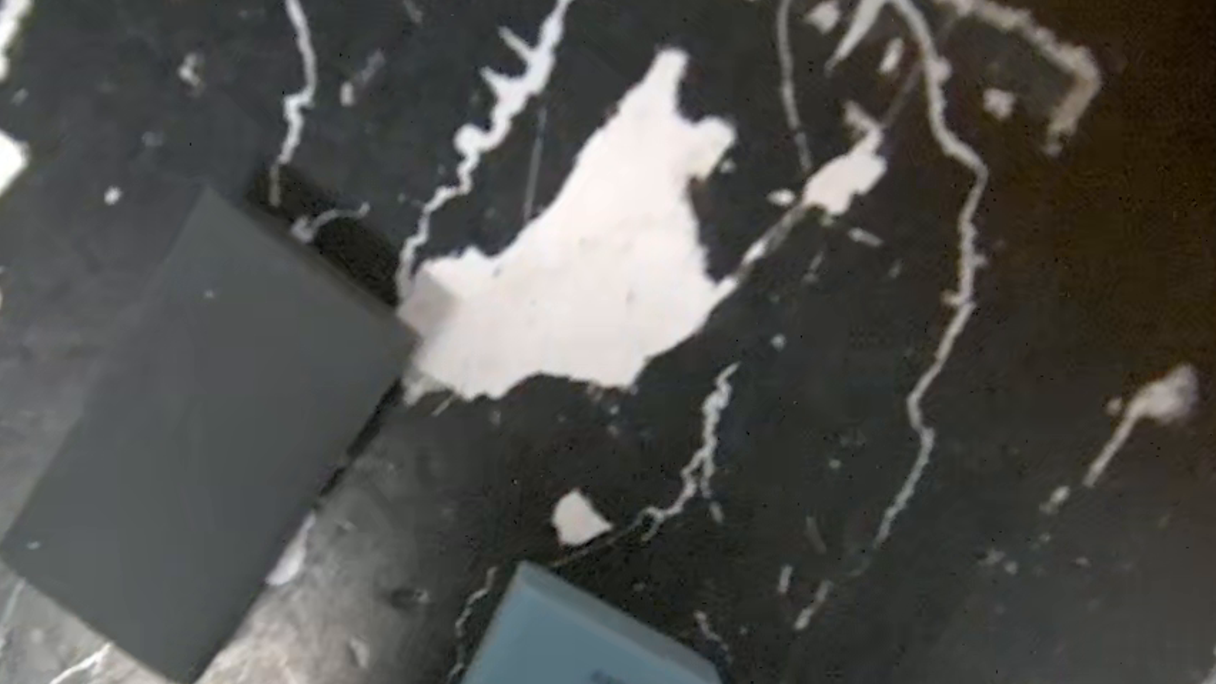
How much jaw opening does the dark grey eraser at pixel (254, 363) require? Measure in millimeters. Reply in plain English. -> Just about 25 millimetres.
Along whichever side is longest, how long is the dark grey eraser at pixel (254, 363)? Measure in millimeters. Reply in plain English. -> It measures roughly 44 millimetres.
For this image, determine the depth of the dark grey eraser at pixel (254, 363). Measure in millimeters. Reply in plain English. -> The dark grey eraser at pixel (254, 363) sits about 98 millimetres away.
